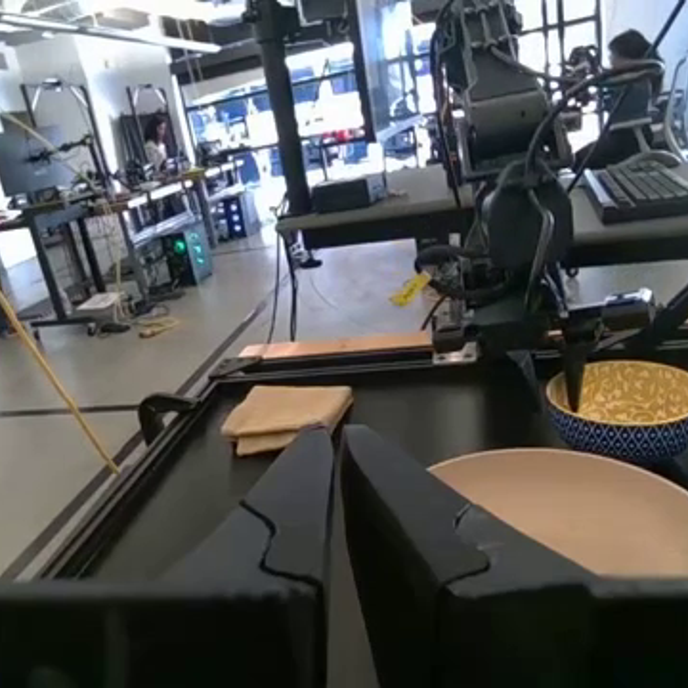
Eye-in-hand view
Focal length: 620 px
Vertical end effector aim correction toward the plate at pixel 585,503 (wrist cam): down
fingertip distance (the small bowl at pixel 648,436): 18 inches
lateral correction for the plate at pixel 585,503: 8 inches right
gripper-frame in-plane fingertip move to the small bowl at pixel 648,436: 10 inches right / 6 inches down
